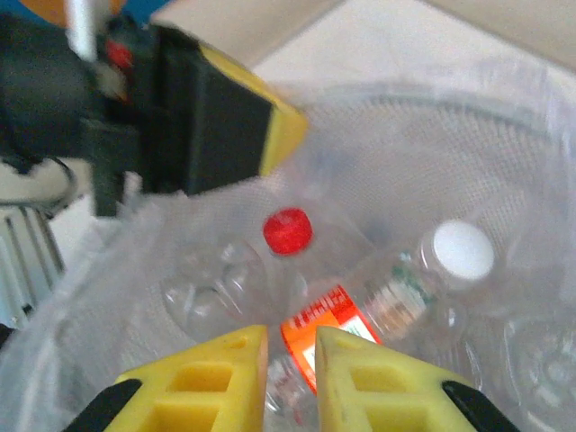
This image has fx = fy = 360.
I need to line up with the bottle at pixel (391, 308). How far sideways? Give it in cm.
right 5.7
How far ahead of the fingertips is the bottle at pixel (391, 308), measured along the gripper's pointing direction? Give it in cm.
8.7
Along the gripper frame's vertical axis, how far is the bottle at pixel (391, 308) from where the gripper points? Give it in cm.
down 6.4
